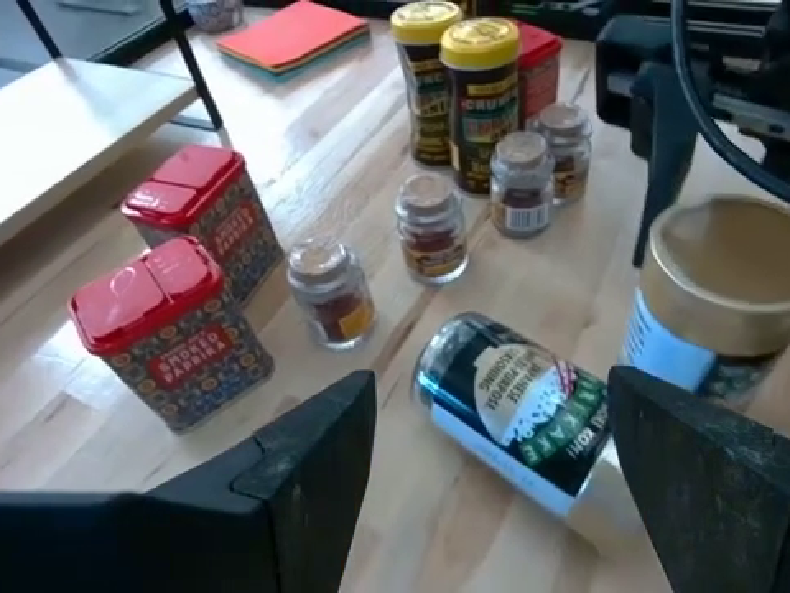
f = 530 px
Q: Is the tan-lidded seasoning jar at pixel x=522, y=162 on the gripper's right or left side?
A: right
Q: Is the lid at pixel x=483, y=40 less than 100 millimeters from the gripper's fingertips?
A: no
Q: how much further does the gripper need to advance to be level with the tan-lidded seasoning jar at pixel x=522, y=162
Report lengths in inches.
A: roughly 9.0 inches
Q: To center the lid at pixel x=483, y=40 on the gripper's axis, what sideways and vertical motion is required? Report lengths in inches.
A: 0.6 inches to the right and 3.7 inches up
